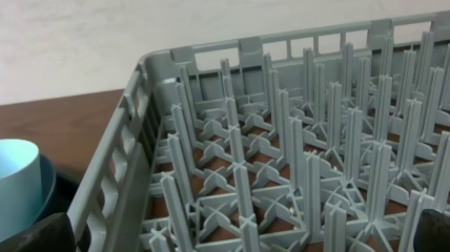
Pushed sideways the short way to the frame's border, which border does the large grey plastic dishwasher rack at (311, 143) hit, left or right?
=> right
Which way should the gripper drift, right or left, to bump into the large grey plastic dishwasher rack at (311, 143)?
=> right
